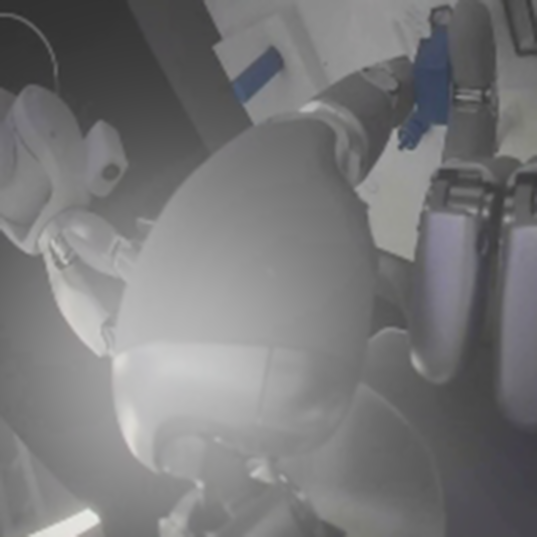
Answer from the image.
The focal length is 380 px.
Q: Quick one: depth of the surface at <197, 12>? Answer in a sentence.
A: The surface at <197, 12> sits 351 mm from the camera.
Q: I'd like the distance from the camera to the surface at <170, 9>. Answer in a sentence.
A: Judging by eye, the surface at <170, 9> is 417 mm from the camera.
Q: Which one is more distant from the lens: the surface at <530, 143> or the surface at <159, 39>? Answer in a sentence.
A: Between the surface at <530, 143> and the surface at <159, 39>, the object deeper in the scene is the surface at <159, 39>.
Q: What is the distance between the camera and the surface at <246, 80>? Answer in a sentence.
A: From where the picture was taken, the surface at <246, 80> is about 235 mm away.
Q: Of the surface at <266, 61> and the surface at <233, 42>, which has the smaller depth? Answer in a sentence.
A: Of the surface at <266, 61> and the surface at <233, 42>, the one in front from the camera's view is the surface at <266, 61>.
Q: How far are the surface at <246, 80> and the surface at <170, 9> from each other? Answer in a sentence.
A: The distance from the surface at <246, 80> to the surface at <170, 9> is 261 mm.
